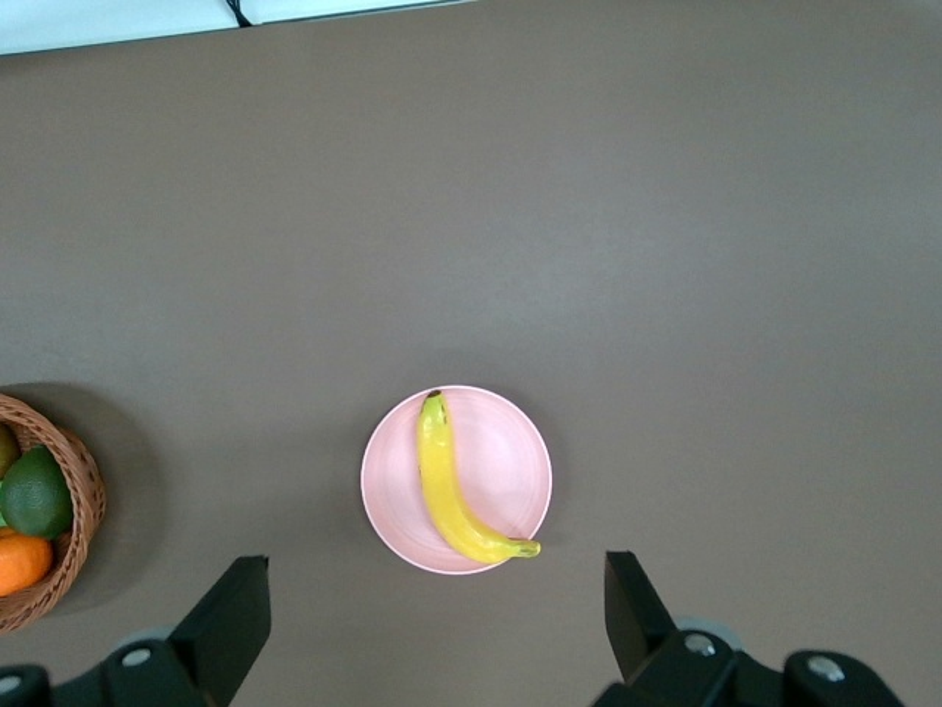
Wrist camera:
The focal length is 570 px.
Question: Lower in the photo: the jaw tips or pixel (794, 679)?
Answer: pixel (794, 679)

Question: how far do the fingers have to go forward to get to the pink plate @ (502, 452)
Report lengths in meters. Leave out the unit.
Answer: 0.430

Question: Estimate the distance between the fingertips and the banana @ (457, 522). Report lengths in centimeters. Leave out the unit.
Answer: 42.4

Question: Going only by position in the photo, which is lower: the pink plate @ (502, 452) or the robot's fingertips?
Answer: the robot's fingertips

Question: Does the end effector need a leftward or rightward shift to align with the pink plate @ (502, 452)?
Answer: right

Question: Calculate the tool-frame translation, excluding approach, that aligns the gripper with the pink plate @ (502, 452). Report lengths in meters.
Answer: right 0.044, down 0.093

